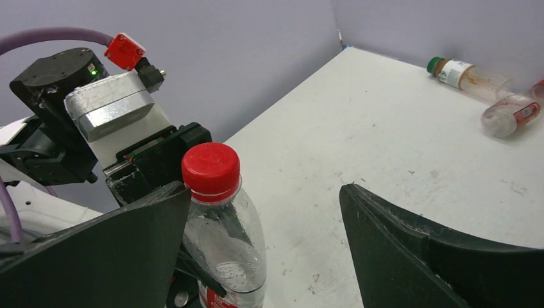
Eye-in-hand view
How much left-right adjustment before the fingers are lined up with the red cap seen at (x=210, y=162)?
2.9 cm left.

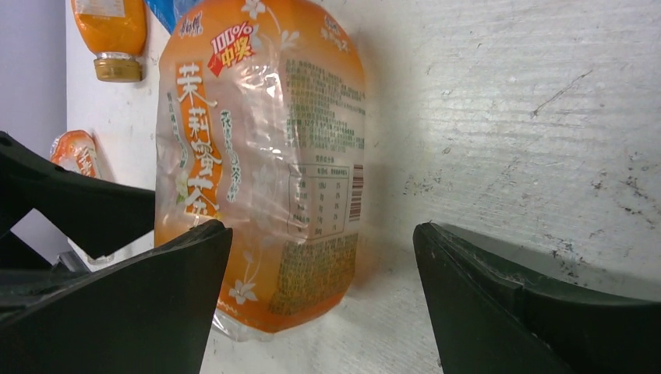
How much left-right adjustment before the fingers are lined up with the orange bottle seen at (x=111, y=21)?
20.4 cm left.

